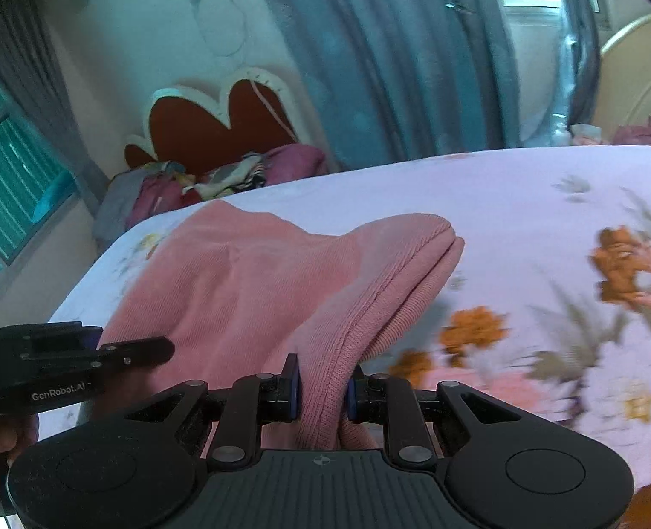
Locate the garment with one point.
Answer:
(245, 280)

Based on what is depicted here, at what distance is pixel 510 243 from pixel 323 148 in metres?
1.23

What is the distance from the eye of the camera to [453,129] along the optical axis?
3.581 feet

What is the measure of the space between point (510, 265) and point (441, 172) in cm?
19.2

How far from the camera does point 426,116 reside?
3.620 ft

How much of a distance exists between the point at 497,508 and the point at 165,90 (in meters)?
1.86

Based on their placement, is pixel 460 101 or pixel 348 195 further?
pixel 460 101

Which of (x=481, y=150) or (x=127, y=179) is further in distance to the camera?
(x=127, y=179)

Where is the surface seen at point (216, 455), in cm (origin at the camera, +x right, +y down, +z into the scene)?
(-2.2, 3.8, 5.2)

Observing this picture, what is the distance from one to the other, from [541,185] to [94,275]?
36.94 inches

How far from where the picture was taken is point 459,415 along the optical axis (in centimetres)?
6.6

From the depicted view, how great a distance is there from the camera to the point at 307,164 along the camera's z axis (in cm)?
135.2

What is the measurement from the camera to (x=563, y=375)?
18.0cm

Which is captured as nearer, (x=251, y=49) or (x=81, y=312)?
(x=81, y=312)

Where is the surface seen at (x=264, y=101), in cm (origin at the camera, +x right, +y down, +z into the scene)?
(-27.0, -73.5, 126.9)

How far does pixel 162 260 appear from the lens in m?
0.22

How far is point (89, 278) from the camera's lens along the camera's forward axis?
26.18 inches

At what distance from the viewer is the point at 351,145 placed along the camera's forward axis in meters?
1.27
